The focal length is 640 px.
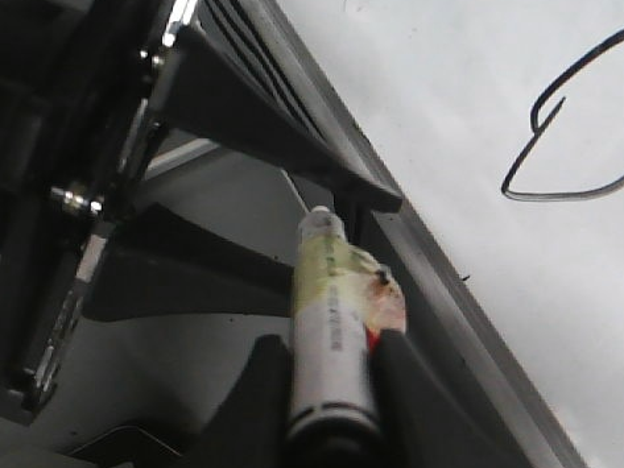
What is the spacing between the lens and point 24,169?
0.144 m

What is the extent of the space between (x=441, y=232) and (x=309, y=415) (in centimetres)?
19.6

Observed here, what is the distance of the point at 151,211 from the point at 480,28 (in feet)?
0.471

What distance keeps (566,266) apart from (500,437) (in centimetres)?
8.6

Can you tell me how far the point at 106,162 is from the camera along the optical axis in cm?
16.2

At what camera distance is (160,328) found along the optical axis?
3.994 feet

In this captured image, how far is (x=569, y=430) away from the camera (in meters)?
0.242

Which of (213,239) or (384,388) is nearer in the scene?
(384,388)

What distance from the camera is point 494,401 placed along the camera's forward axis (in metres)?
0.259

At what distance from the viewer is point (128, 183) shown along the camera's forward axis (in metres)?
0.172

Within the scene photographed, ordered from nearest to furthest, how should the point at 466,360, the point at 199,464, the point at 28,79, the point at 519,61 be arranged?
the point at 199,464, the point at 28,79, the point at 519,61, the point at 466,360

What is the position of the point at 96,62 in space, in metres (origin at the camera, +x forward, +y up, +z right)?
(0.146, 0.038, -0.048)

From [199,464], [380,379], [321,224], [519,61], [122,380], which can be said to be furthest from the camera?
[122,380]

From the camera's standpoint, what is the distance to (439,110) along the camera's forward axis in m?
0.266

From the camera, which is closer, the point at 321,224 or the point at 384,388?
the point at 384,388

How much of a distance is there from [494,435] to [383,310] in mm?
175

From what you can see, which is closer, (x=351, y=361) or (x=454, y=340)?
(x=351, y=361)

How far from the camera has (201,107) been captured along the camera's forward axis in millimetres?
155

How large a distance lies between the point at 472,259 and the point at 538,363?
4.7 cm

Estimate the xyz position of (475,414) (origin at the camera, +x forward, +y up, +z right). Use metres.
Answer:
(0.281, -0.078, 0.071)

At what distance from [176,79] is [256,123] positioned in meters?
0.021

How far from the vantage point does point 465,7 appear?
0.814 feet

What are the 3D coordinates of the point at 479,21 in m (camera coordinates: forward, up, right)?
(0.244, 0.082, 0.064)
